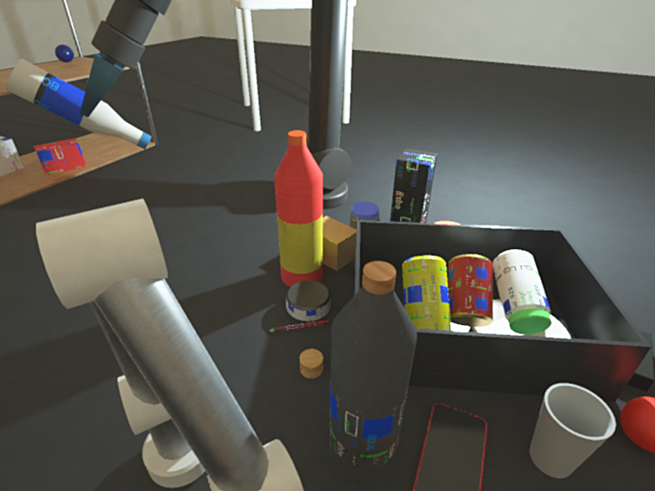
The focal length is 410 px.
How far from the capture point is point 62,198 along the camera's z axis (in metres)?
1.150

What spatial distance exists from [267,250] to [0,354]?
0.523 meters

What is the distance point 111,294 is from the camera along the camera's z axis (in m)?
0.294

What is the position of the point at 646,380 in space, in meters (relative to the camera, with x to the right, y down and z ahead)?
(0.484, 0.204, 0.628)

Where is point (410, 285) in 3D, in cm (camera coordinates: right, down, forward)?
(13.8, 6.7, 67.6)

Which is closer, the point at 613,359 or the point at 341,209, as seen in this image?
the point at 613,359

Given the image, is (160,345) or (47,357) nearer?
(160,345)

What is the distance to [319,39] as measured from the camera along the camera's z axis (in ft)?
2.980

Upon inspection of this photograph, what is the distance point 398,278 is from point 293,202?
29.0 centimetres

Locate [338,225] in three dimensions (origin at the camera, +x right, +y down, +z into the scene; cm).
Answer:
(2.4, -4.6, 90.3)

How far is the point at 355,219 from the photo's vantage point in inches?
35.56

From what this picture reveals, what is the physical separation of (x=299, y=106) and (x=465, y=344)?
1609mm

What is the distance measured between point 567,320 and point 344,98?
123.5 centimetres

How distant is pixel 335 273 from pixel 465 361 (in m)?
0.349

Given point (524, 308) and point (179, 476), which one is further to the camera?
point (524, 308)

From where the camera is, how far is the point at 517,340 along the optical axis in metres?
0.568

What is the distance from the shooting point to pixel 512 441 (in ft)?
1.868

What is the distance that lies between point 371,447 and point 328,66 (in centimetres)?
79.8

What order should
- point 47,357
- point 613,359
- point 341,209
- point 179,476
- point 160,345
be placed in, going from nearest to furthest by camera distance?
point 160,345
point 179,476
point 613,359
point 47,357
point 341,209

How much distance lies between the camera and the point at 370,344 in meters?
0.385

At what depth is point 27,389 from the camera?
628mm

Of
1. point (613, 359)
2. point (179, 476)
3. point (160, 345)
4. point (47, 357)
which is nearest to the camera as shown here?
point (160, 345)

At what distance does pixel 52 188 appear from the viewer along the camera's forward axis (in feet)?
3.943
